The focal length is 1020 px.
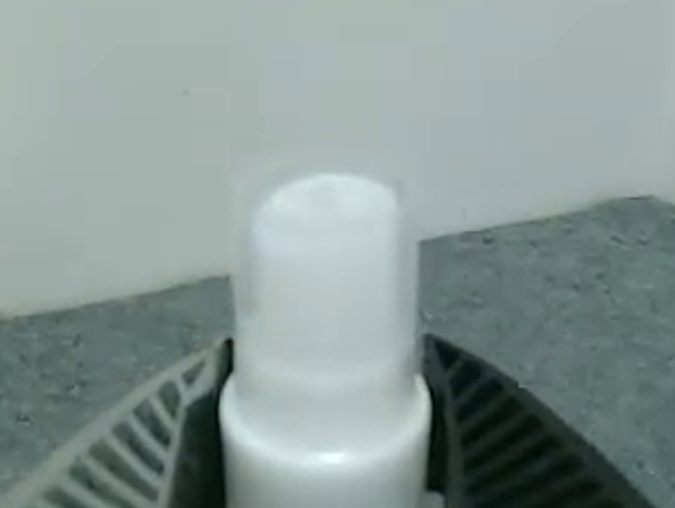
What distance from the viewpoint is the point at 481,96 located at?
65.4 centimetres

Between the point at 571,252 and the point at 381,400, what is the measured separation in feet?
2.038

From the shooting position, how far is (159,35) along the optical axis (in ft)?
1.646

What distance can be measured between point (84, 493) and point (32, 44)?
409mm

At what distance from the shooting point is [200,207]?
57.5cm

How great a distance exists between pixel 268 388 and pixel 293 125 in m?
0.475

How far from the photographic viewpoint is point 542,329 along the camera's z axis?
0.623 meters

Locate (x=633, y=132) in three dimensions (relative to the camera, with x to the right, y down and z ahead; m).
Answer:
(0.227, -0.093, 0.774)

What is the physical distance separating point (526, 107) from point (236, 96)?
23.0 cm

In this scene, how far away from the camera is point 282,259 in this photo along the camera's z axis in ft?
0.358

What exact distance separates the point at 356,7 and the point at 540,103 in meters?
0.187

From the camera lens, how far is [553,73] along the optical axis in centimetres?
68.3

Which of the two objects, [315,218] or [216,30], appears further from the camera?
[216,30]

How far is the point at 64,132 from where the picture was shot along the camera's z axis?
502 millimetres

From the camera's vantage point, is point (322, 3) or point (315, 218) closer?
point (315, 218)

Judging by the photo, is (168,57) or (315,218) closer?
(315,218)

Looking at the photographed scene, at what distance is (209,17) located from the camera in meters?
0.512

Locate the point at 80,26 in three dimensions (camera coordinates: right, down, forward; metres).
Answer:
(-0.120, -0.106, 0.476)

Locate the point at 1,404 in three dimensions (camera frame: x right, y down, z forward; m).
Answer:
(-0.154, 0.069, 0.482)

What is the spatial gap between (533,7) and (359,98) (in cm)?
13.6

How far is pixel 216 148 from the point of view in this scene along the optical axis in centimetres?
55.9
